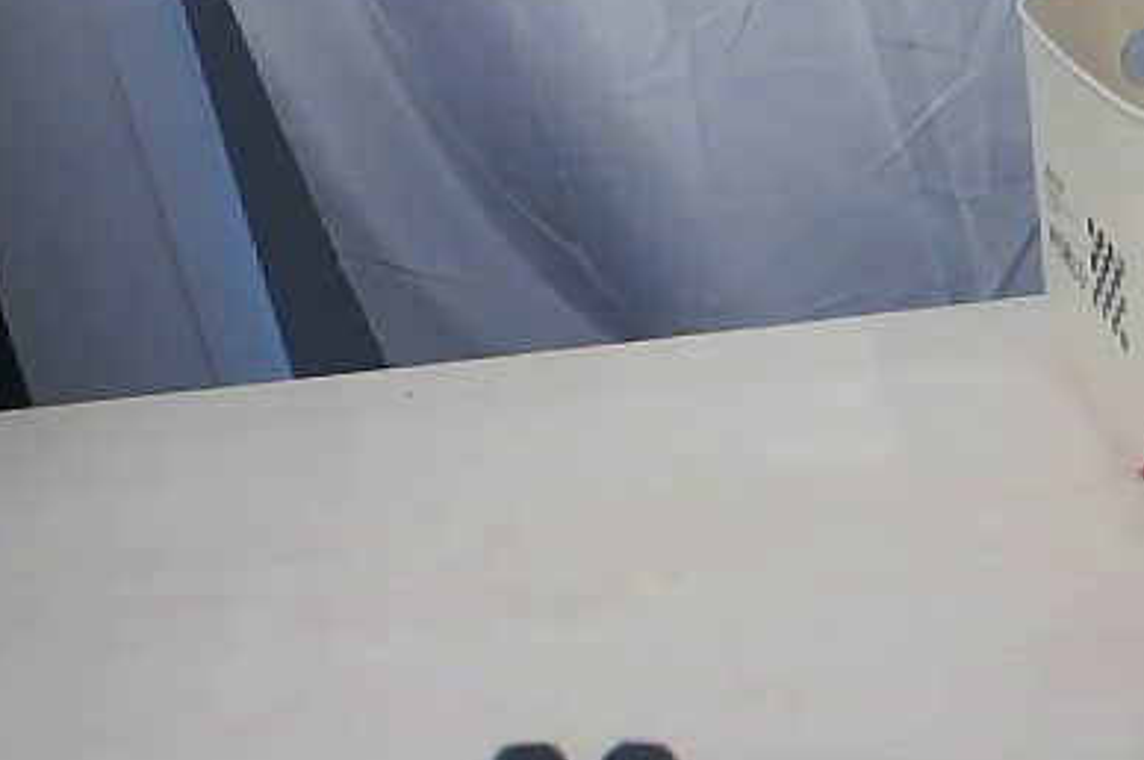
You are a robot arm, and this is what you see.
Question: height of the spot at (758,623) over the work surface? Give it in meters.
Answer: 0.000 m

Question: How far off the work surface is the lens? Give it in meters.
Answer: 0.276 m

